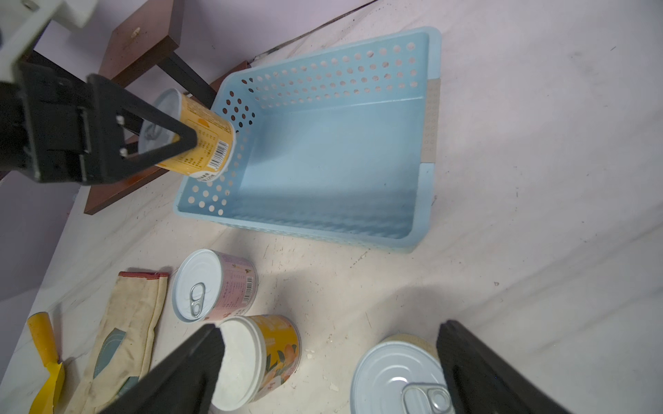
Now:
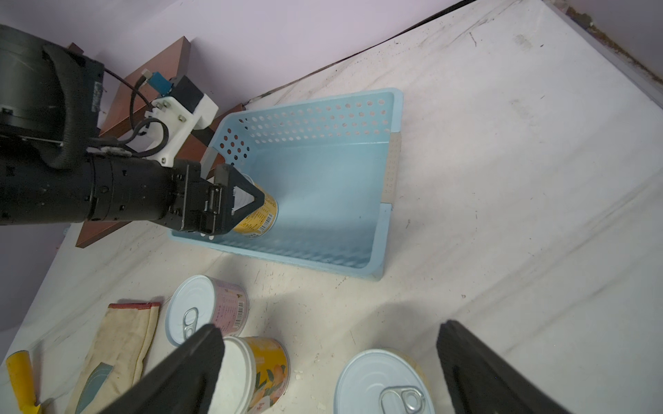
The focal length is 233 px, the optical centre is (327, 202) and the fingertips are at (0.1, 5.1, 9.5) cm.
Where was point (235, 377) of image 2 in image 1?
[244, 359]
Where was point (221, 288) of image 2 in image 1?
[228, 263]
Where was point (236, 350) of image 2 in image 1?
[244, 330]
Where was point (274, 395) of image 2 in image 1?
[285, 374]
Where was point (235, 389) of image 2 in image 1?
[245, 372]
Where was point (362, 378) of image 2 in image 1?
[383, 371]
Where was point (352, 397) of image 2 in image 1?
[370, 390]
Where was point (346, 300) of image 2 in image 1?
[362, 281]
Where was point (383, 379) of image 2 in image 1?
[406, 373]
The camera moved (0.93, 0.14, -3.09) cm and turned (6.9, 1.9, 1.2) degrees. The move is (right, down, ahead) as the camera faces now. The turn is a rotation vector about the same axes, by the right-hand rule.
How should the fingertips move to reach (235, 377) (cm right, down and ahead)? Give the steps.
Match in image 1: (244, 359)
Lens distortion: small
Without the rotation = (244, 359) rotated by (-6.9, -1.9, -1.2) degrees = (231, 408)
Parallax in y = 408 - 377 = 31 px
Pixels from centre = 408 - 202 = 206 px
Depth = (focal length * move down - pixels from centre * move ahead) / parallax = (233 * 0.14 - 206 * (-3.09)) / 31 = (32.62 - (-636.54)) / 31 = 669.16 / 31 = 21.6 cm
Right of the camera: about -8.6 cm
Down from the camera: about 15.2 cm
Offset = (right, down, depth) - fingertips = (-8.6, 15.2, 21.6) - (0.1, 5.1, 9.5) = (-8.7, 10.1, 12.1) cm
Between the fingers? no
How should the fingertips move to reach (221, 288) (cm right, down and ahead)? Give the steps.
Match in image 1: (228, 263)
Lens distortion: small, but non-square pixels can throw off triangulation
Depth by eye: about 29.1 cm
Right of the camera: about -13.3 cm
Down from the camera: about 10.0 cm
Offset = (right, down, depth) - fingertips = (-13.3, 10.0, 29.1) - (0.1, 5.1, 9.5) = (-13.4, 4.9, 19.6) cm
Between the fingers? no
